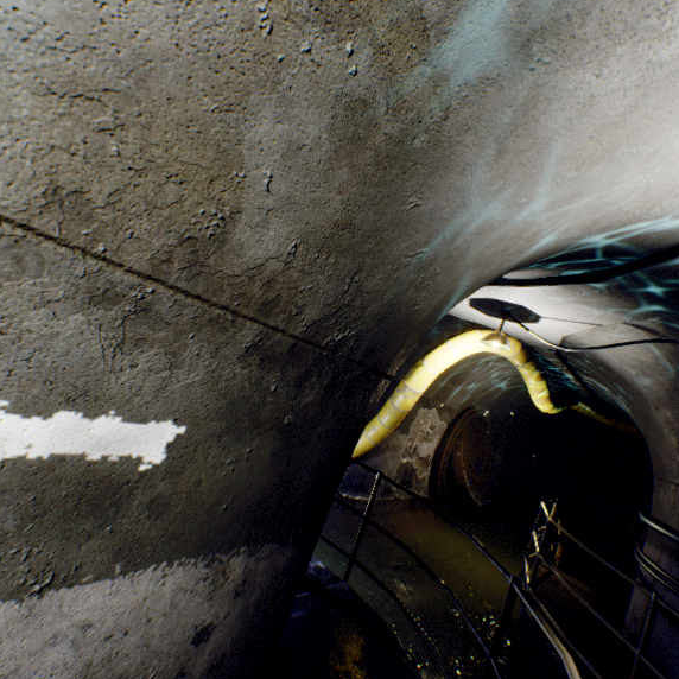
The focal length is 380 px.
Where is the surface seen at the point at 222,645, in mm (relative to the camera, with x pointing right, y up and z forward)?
(-505, -1327, 1649)

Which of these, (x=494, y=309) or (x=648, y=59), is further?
(x=494, y=309)

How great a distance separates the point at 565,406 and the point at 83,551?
35.9 ft

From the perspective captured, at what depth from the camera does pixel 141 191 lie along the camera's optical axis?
35.0 inches

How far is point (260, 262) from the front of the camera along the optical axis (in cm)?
117

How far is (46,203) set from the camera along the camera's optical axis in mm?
800

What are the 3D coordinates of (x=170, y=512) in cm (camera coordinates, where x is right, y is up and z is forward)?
(-56, -58, 128)

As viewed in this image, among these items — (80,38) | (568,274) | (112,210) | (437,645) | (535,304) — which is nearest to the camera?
(80,38)

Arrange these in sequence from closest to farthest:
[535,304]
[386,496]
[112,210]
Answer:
[112,210] → [535,304] → [386,496]

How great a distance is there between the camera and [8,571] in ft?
3.23

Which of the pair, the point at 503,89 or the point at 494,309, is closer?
the point at 503,89

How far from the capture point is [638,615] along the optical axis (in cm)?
498

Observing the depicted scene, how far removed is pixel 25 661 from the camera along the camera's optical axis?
3.51 ft

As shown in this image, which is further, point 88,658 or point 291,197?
point 88,658

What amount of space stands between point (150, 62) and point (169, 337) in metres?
0.64

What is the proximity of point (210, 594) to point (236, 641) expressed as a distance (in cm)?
42

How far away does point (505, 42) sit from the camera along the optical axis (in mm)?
1048

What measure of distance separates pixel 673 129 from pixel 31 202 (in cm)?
216

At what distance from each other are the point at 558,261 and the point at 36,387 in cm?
353

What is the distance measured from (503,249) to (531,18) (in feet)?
3.43

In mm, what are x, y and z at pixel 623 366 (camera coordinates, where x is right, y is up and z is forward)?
(3945, -372, 5155)

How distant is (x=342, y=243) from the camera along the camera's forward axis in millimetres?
1310

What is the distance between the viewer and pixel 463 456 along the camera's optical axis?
10141mm
